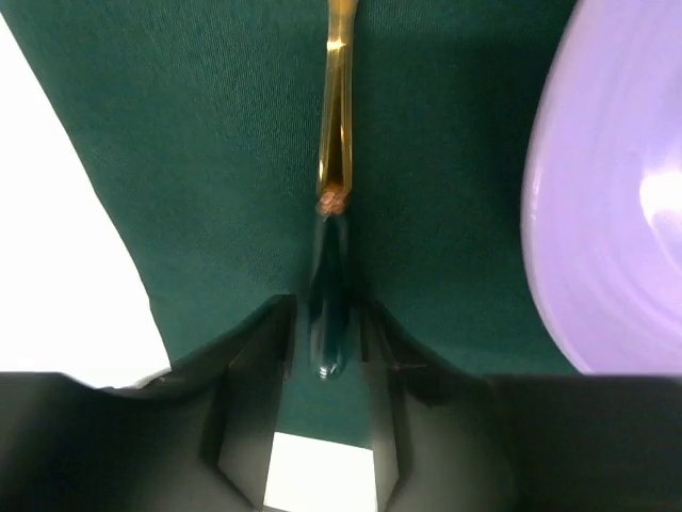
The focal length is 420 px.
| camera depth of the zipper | Can't see any zipper |
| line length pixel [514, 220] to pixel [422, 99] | 0.044 m |
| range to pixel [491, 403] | 0.033 m |
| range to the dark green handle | 0.136 m |
